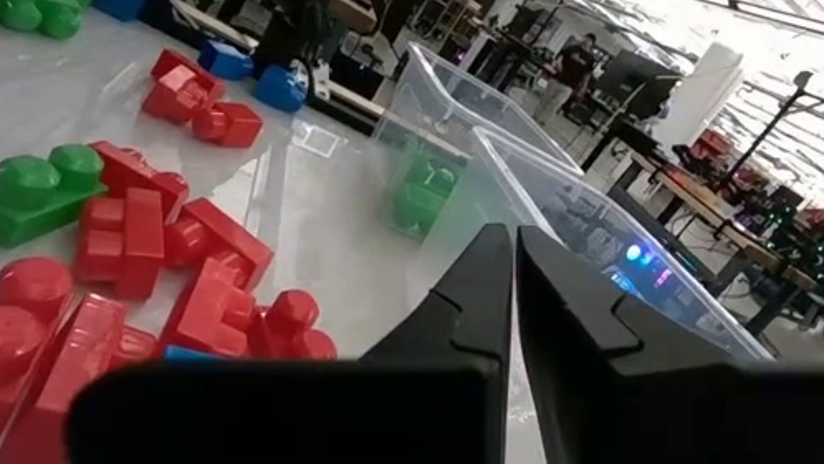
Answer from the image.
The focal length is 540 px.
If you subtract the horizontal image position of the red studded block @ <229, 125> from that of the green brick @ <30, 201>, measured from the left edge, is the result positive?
no
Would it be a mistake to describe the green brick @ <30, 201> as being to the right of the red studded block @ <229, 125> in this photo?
yes
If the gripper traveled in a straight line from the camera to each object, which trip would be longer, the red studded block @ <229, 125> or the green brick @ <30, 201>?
the red studded block
